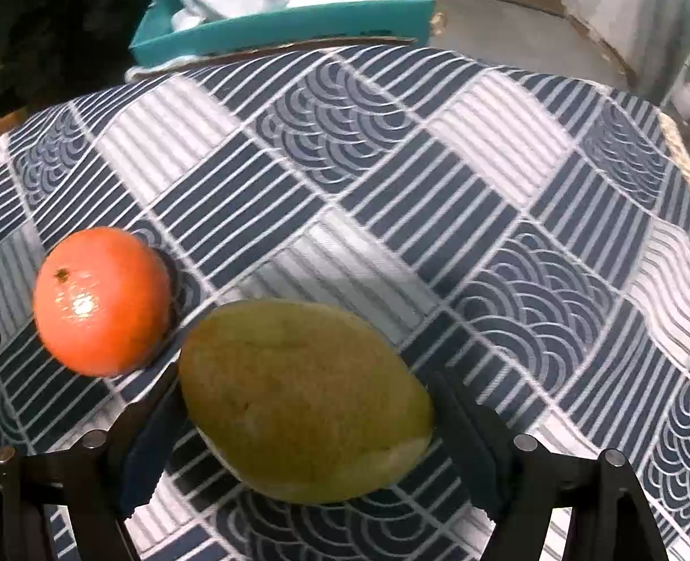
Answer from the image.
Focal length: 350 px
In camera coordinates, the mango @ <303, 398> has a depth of 84 mm.
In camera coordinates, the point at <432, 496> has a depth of 123 mm.
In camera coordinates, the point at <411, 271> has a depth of 162 mm.
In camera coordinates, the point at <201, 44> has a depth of 293 mm.
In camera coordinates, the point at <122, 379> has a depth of 140 mm.
